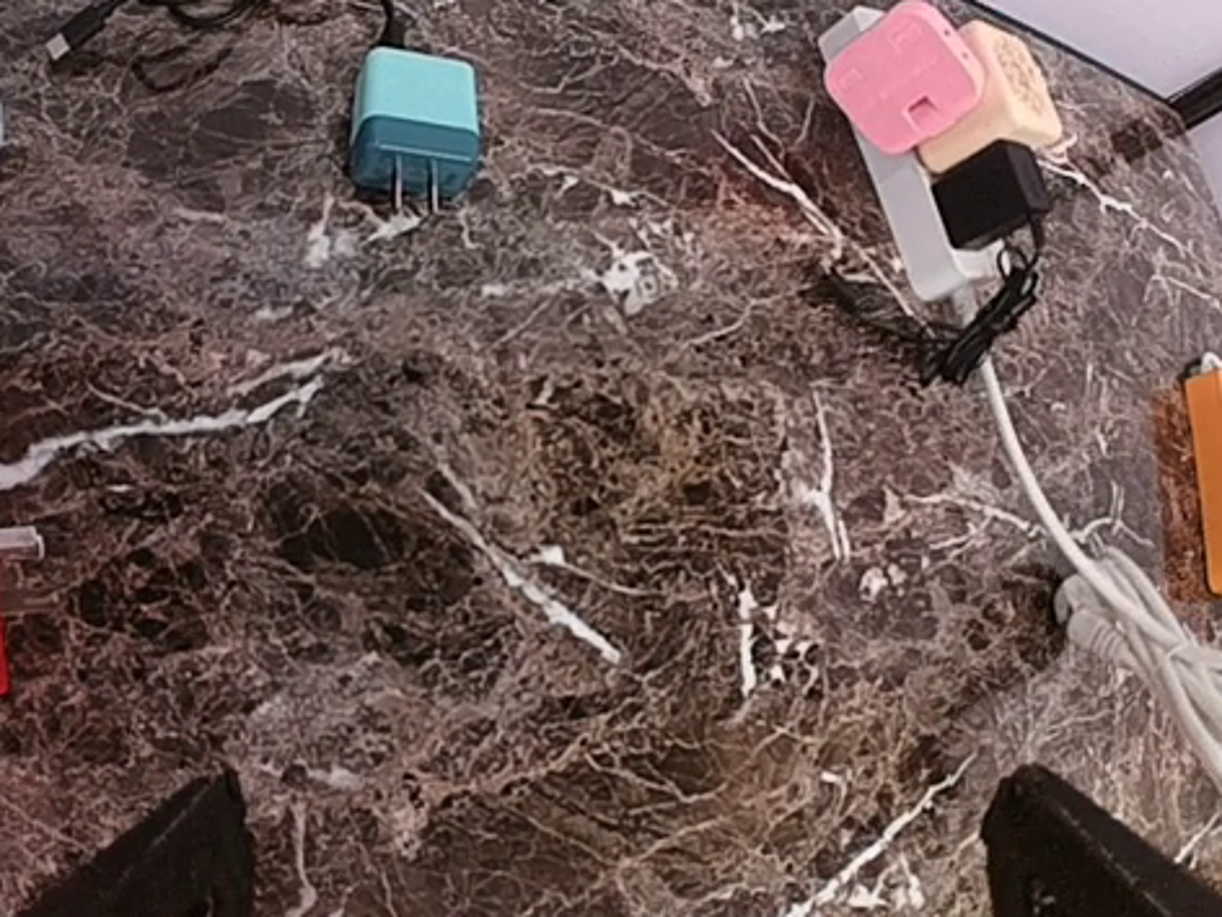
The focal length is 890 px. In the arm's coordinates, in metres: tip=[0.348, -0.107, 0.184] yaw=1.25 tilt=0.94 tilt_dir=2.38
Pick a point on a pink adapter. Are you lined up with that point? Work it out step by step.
Pink adapter: pixel (910, 76)
Where the gripper would land if it went straight down: (331, 761)
Error right in the picture ≈ 0.211 m
Error up in the picture ≈ 0.278 m
Picture right, in the arm's axes = (cos(yaw), sin(yaw)) = (cos(1.25), sin(1.25)) = (0.315, 0.949)
Picture up, in the arm's axes = (-sin(yaw), cos(yaw)) = (-0.949, 0.315)
Move = error right × picture right + error up × picture up = 0.211 × (0.315, 0.949) + 0.278 × (-0.949, 0.315) = (-0.197, 0.288) m
Goal = tip + move = (0.348, -0.107) + (-0.197, 0.288) = (0.151, 0.181) m
Distance to move = √((-0.197)² + 0.288²) = 0.349 m
Lined up (within 0.02 m)? 0.349 ≥ 0.02, so no
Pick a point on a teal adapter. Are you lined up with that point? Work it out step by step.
Teal adapter: pixel (415, 135)
Where the gripper would land if it went straight down: (331, 761)
Error right in the picture ≈ 0.004 m
Error up in the picture ≈ 0.195 m
Picture right, in the arm's axes = (cos(yaw), sin(yaw)) = (cos(1.25), sin(1.25)) = (0.315, 0.949)
Picture up, in the arm's axes = (-sin(yaw), cos(yaw)) = (-0.949, 0.315)
Move = error right × picture right + error up × picture up = 0.004 × (0.315, 0.949) + 0.195 × (-0.949, 0.315) = (-0.184, 0.065) m
Goal = tip + move = (0.348, -0.107) + (-0.184, 0.065) = (0.164, -0.042) m
Distance to move = √((-0.184)² + 0.065²) = 0.195 m
Lined up (within 0.02 m)? 0.195 ≥ 0.02, so no
